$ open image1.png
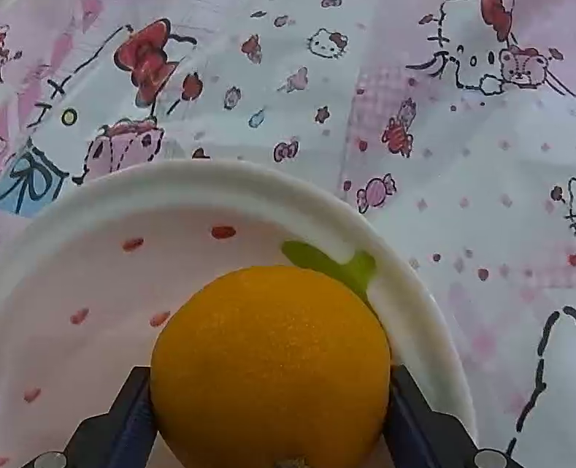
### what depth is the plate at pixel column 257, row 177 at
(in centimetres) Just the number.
15.4

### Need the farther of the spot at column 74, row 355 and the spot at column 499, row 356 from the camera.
spot at column 74, row 355

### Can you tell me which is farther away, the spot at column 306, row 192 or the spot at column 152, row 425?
spot at column 306, row 192

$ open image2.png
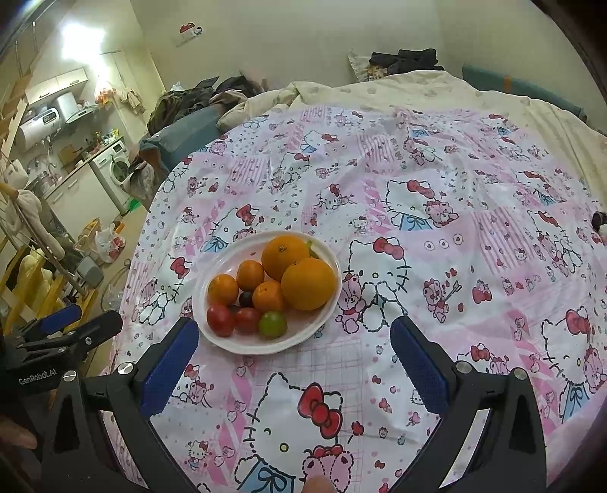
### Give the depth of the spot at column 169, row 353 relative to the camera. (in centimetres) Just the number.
8.2

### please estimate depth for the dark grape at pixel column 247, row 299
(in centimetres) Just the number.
28.9

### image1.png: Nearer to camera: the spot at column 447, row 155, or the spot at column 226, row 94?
spot at column 447, row 155

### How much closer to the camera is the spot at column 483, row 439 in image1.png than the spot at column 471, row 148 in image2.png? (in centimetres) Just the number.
28.9

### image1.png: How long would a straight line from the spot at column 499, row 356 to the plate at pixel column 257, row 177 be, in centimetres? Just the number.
9.8

